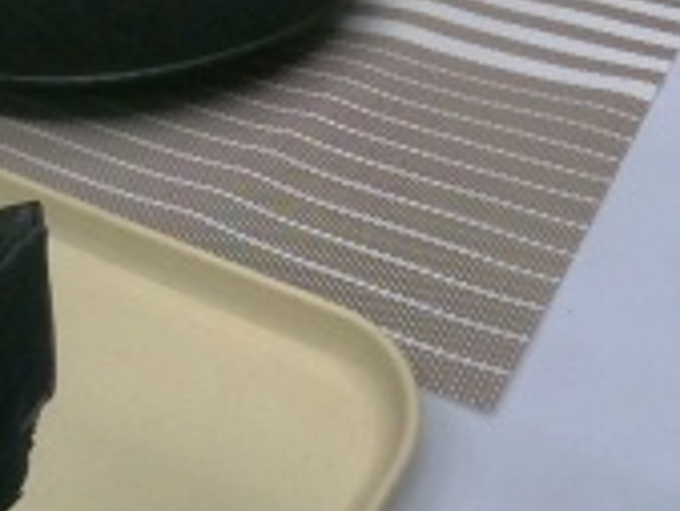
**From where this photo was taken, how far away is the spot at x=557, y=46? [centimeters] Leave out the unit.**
33.8

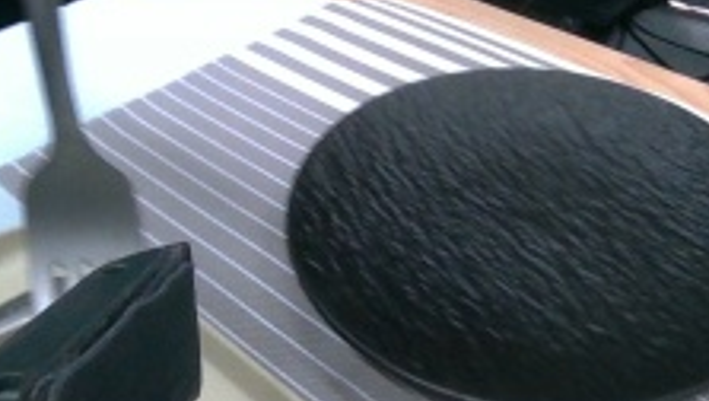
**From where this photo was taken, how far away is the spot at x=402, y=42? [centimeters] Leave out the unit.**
43.8

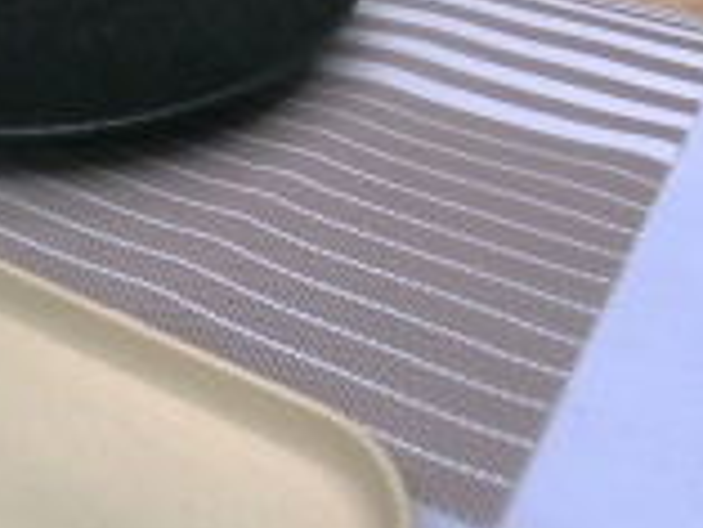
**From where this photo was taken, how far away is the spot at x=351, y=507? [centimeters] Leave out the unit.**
20.7

